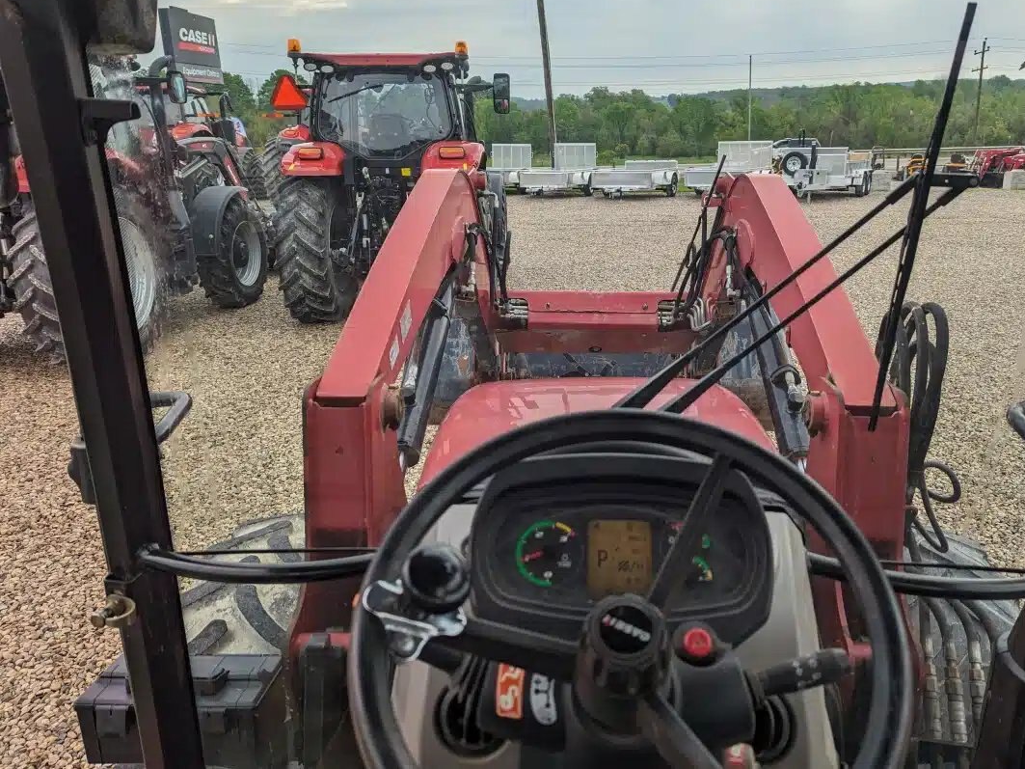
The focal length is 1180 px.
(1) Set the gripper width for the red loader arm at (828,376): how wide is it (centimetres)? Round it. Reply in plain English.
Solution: To fit around the red loader arm at (828,376), the fingers should spread 17 cm.
